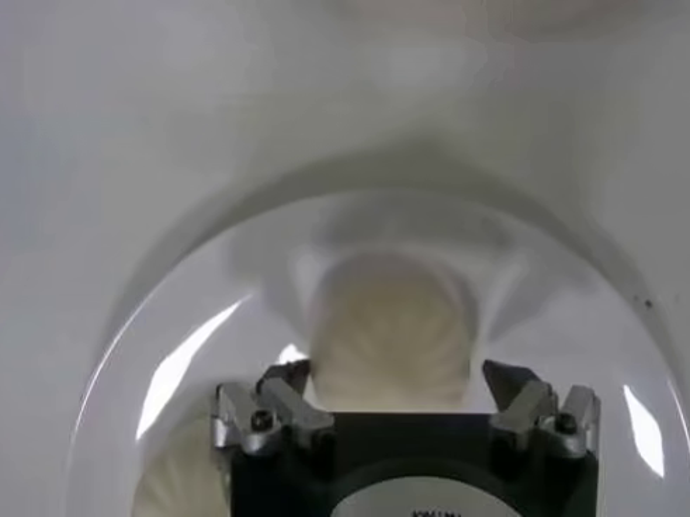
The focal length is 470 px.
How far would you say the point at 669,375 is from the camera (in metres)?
0.22

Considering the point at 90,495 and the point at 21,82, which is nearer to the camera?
the point at 90,495

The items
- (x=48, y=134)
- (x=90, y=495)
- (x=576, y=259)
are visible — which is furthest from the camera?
(x=48, y=134)

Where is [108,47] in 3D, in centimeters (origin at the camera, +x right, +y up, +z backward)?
(-12.5, 11.2, -25.7)

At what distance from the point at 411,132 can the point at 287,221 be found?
0.08 metres

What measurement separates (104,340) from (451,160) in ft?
0.70

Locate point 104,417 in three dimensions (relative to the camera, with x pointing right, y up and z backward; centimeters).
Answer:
(-11.9, -7.9, -23.7)

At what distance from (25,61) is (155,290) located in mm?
148

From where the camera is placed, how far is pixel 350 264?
0.772 ft

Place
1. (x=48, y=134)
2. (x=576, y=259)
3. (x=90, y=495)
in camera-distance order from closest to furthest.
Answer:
(x=576, y=259), (x=90, y=495), (x=48, y=134)

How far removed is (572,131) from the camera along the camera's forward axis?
24.0 centimetres

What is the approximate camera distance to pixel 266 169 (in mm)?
253

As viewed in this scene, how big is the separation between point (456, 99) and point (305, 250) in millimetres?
113

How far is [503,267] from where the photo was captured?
22.8cm

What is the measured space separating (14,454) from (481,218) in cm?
28.4

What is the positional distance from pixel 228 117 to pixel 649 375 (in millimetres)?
256

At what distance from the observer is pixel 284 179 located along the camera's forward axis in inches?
9.94

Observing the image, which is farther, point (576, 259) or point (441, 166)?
point (441, 166)

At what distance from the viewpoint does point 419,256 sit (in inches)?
9.14

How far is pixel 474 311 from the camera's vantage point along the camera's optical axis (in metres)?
0.24

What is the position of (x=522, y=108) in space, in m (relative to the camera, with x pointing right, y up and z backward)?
(0.094, 0.079, -0.242)

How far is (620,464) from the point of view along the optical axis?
23.5 cm

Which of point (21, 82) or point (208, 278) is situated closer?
point (208, 278)
